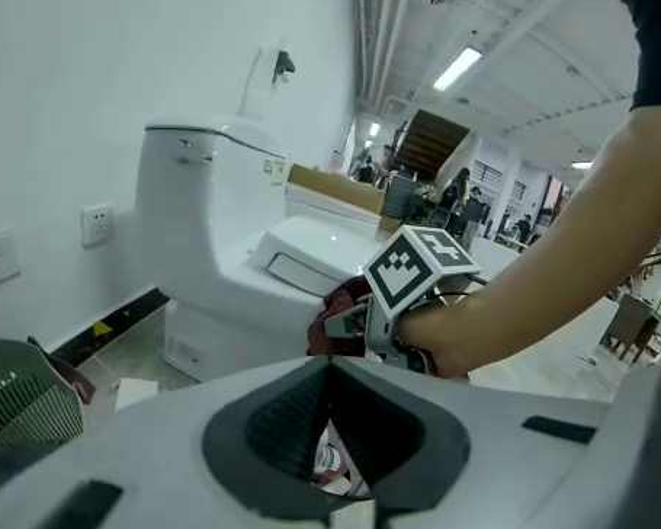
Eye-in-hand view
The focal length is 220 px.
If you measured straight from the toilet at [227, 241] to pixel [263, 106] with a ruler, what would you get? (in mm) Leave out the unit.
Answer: 937
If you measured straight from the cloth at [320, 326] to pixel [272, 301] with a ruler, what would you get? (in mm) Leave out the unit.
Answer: 93
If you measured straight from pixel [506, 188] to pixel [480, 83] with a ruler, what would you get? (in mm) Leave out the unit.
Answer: 2116
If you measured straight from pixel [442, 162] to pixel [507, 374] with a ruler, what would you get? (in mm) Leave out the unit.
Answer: 4396
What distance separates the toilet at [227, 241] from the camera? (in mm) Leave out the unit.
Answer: 397
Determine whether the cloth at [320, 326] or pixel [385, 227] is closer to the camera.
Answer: cloth at [320, 326]
